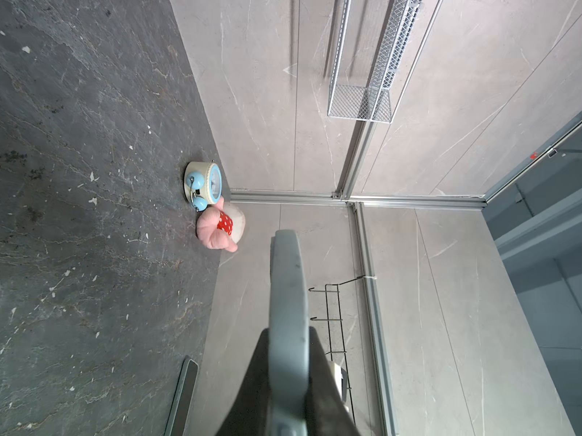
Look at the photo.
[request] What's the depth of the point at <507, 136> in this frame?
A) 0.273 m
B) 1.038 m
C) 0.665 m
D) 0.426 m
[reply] C
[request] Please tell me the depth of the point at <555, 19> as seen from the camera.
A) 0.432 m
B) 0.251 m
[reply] A
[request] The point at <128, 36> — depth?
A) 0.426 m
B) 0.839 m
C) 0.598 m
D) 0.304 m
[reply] D
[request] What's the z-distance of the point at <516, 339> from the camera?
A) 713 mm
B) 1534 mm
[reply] A
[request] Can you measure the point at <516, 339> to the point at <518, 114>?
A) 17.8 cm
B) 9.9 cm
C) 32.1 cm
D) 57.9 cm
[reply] D
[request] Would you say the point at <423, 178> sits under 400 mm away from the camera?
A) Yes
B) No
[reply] B
